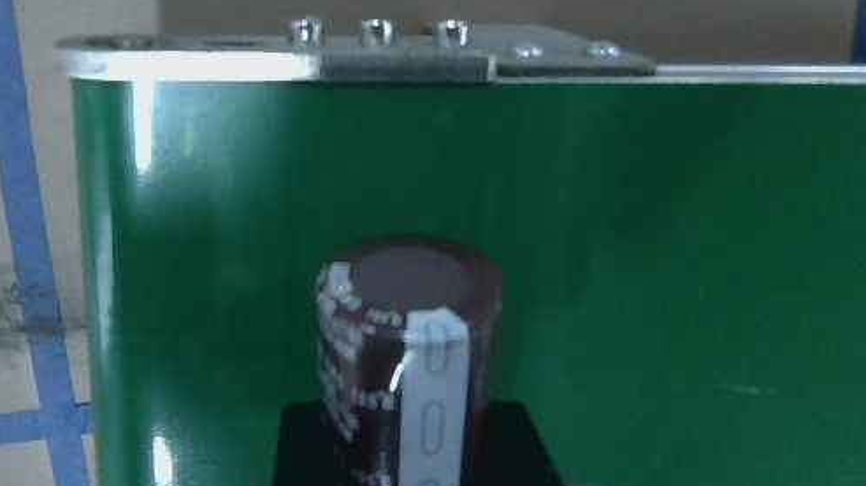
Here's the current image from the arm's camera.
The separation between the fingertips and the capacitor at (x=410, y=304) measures 4.9 cm.
